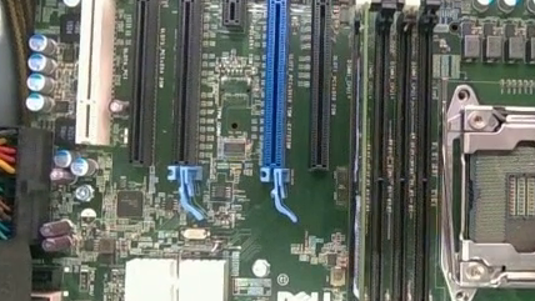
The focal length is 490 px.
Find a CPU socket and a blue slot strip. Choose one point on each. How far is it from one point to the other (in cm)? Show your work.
CPU socket: pixel (525, 214), depth ≈ 23.0 cm
Blue slot strip: pixel (273, 157), depth ≈ 22.5 cm
Difference across the image ≈ 12.0 cm
Depth difference = 23.0 - 22.5 = 0.5 cm
Straight-line distance = √(difference across the image² + depth difference²) = √(12.0² + 0.5²) = 12.0 cm
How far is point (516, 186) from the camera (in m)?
0.230
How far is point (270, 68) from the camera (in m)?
0.226
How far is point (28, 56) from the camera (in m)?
0.230
